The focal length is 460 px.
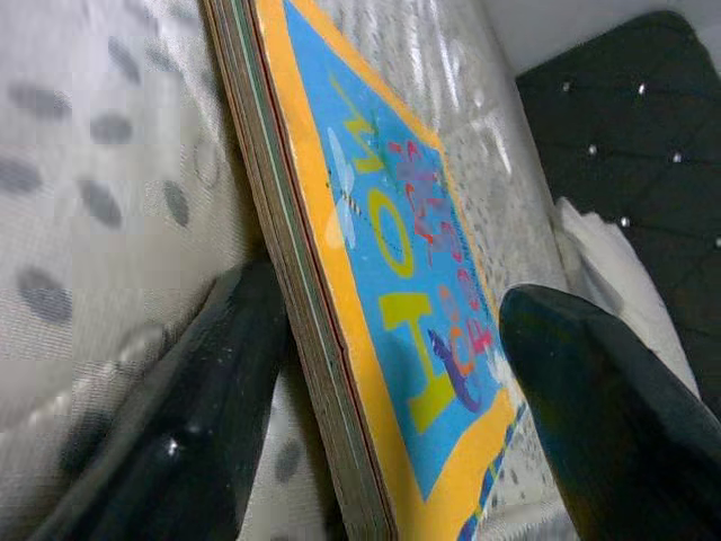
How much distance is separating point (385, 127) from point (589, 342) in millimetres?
129

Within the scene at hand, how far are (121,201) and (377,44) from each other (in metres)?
0.209

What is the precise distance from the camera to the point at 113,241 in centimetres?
7.9

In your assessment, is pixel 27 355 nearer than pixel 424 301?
Yes

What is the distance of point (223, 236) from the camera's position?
103 mm

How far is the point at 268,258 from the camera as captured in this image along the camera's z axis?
10.8 centimetres

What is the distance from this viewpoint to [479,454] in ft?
0.482

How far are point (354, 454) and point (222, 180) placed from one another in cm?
6.8

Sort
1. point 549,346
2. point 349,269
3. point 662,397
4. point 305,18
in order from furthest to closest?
1. point 305,18
2. point 349,269
3. point 549,346
4. point 662,397

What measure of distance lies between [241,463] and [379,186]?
0.101m

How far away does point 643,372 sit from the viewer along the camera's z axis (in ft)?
0.212

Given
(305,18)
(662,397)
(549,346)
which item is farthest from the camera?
(305,18)

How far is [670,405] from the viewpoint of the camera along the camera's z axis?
0.197 ft

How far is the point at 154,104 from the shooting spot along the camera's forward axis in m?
0.095

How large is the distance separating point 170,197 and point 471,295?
14.3 cm

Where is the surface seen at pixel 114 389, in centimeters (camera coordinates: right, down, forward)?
(-4.0, 1.9, 7.3)

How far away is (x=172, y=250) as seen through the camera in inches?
3.50

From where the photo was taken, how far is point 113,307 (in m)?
0.076

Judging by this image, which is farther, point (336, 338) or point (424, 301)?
point (424, 301)

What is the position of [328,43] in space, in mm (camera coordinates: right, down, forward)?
(-12, -75, 151)

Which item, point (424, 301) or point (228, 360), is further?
point (424, 301)

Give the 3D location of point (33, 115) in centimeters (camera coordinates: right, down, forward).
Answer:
(-5.3, -2.5, 7.2)
